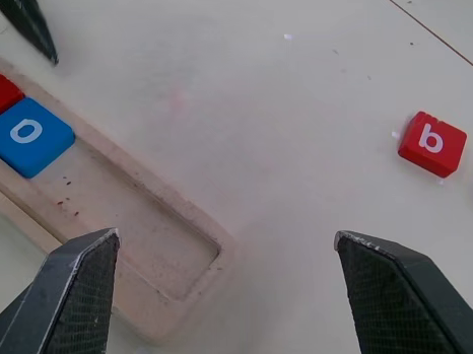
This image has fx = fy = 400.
With the camera held level facing south, which way from centre lies the blue block located at (x=28, y=137), west or east?
A. east
B. west

A

To line the blue block located at (x=28, y=137) up horizontally with the small red letter block located at (x=431, y=144) in the image, which way should it not slide, left or right?
A. left
B. right

A

